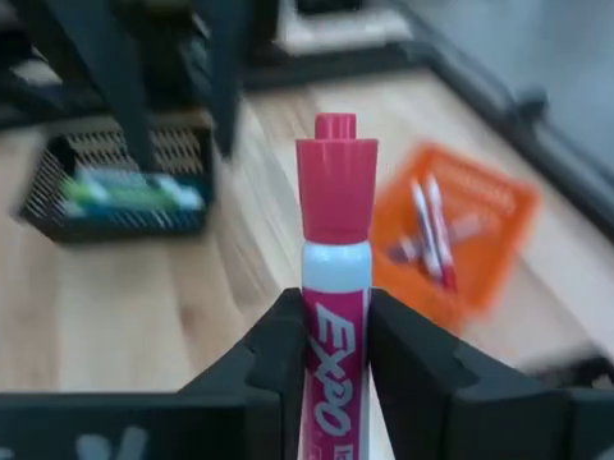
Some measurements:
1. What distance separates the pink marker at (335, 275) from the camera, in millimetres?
92 millimetres
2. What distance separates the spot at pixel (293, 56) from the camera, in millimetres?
571 millimetres
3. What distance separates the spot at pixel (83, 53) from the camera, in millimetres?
125 millimetres
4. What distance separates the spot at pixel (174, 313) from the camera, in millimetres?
321 millimetres
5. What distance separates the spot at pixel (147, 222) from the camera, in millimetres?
353 millimetres
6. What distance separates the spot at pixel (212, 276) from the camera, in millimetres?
346 millimetres
